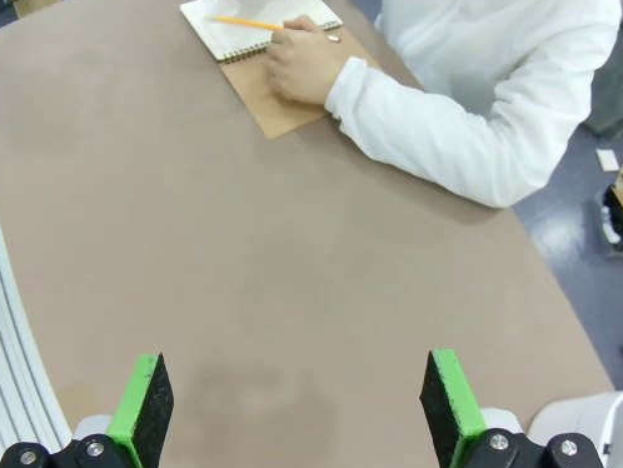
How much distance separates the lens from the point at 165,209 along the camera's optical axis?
497 millimetres

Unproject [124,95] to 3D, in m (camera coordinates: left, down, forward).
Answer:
(0.246, -0.182, 0.545)

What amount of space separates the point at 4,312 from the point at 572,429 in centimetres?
74.0

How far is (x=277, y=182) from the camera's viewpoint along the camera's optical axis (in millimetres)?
532

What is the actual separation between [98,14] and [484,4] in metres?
0.569

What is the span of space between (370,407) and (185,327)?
0.690 ft

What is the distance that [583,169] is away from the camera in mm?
1829

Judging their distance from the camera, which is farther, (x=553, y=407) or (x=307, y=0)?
(x=307, y=0)

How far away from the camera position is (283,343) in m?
0.462

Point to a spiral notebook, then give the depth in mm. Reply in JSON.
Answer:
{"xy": [239, 38], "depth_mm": 602}

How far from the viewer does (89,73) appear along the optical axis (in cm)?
55.1

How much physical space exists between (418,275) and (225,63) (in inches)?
14.87

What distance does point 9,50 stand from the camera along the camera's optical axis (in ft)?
1.799

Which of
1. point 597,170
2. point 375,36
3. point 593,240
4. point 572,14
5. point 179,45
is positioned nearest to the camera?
point 572,14

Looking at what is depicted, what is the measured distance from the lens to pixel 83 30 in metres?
0.579

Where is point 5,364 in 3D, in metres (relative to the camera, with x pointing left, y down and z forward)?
(0.432, 0.186, 0.523)

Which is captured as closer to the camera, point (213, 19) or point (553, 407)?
point (553, 407)

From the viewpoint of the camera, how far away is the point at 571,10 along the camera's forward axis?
0.438 m
